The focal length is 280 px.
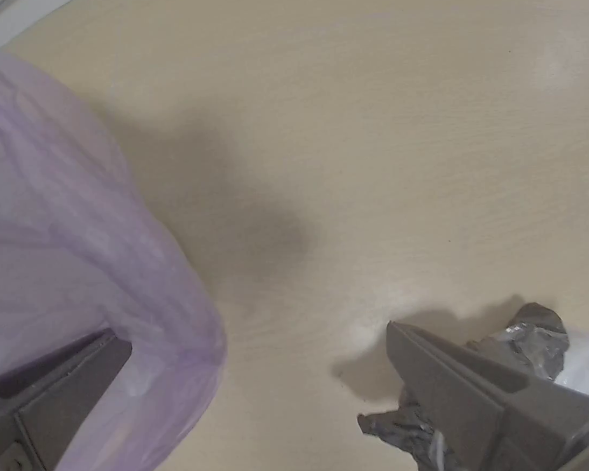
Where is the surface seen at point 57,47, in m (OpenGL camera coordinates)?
(-0.364, 0.283, -0.274)

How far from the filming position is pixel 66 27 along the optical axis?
0.276 meters

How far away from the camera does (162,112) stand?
0.248 m

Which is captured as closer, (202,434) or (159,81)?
(202,434)

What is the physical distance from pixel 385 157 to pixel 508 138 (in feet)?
0.417

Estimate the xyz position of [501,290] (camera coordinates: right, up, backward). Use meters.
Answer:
(0.175, -0.051, -0.212)

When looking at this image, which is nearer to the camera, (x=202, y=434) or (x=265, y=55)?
(x=202, y=434)

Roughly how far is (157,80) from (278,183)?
0.185m

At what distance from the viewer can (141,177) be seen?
0.805 ft

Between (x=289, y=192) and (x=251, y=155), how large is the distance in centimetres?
4.9

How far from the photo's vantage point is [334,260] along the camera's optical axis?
225 mm

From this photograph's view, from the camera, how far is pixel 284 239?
0.754ft

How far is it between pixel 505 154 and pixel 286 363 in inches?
10.35

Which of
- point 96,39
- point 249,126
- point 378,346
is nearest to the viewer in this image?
point 378,346

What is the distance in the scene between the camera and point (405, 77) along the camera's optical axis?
0.233 meters

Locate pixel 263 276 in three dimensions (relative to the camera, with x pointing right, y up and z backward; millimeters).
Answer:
(-25, -34, -229)

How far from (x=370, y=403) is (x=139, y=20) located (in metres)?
0.493

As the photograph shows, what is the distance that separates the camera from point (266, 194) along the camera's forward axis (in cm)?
23.4

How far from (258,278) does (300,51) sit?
22.0cm

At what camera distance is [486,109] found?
225 mm

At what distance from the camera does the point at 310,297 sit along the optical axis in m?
0.224

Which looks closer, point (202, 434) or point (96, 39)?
point (202, 434)

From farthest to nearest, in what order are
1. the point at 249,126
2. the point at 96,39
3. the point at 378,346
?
the point at 96,39 > the point at 249,126 > the point at 378,346
